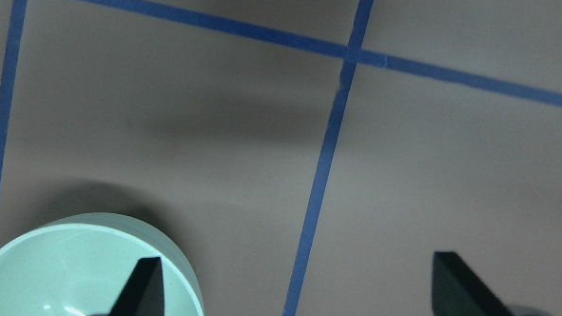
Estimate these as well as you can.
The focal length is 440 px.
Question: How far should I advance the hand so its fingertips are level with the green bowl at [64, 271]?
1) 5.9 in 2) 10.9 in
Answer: 1) 5.9 in

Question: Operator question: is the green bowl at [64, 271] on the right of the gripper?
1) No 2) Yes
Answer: 1) No

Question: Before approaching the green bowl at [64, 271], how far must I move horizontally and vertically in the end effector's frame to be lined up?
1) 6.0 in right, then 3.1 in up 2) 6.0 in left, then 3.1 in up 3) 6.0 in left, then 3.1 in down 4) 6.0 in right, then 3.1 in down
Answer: 3) 6.0 in left, then 3.1 in down

